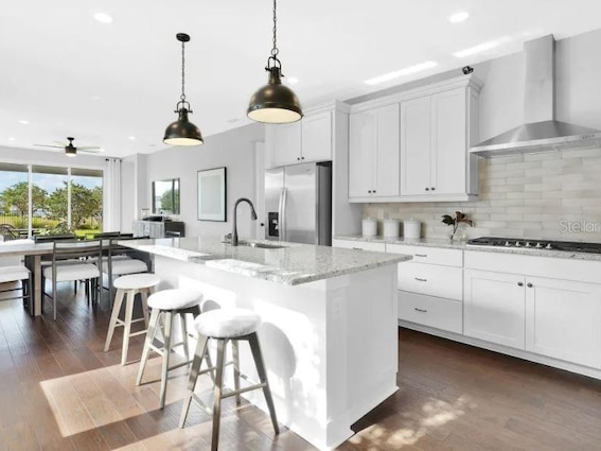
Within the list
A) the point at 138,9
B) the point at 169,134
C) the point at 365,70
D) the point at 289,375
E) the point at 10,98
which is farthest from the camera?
the point at 10,98

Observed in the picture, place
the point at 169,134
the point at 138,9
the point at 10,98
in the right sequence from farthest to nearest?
the point at 10,98
the point at 169,134
the point at 138,9

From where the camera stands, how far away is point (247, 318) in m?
1.94

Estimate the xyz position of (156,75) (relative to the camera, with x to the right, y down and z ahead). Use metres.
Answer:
(-1.49, -1.54, 3.82)

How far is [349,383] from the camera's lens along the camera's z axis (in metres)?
2.03

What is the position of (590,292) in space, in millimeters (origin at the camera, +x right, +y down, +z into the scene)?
(1961, 451, 2572)

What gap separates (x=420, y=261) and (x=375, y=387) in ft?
4.99

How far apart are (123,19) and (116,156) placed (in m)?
7.43

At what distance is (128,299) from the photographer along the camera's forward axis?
281 centimetres

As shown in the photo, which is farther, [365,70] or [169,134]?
[365,70]

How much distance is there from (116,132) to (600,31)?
6.57 m

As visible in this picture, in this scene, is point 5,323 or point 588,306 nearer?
point 588,306

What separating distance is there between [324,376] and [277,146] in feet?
11.7

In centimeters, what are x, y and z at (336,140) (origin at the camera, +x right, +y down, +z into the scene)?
(41, -96, 423)

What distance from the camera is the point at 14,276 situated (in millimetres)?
3968

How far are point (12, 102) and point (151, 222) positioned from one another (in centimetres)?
351

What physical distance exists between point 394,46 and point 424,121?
2.71ft

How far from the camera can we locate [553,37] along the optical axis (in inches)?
120

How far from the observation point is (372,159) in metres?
4.12

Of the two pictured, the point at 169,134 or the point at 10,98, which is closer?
the point at 169,134

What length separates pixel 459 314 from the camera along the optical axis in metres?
3.22

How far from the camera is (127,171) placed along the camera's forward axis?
9.63 m

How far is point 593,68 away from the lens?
2999mm
